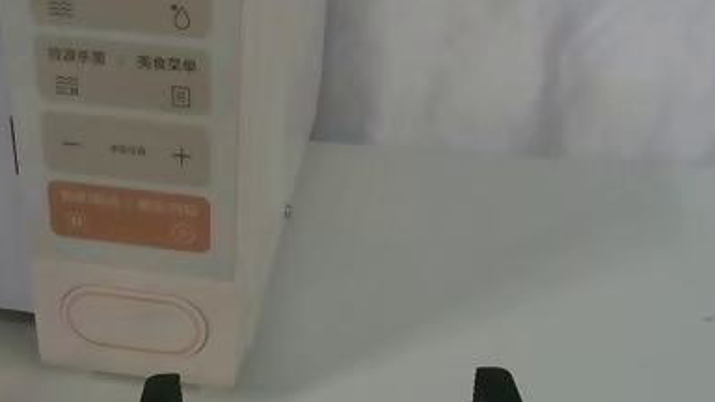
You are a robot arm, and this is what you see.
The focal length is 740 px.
At full length, the button measures close to 58 mm.
The longest visible dimension of the orange key is 59 mm.
Measured in 3D, the distance from the orange key at (131, 214) to the button at (131, 319) is 46 mm.
The camera's distance to the orange key comes out to 259 mm.
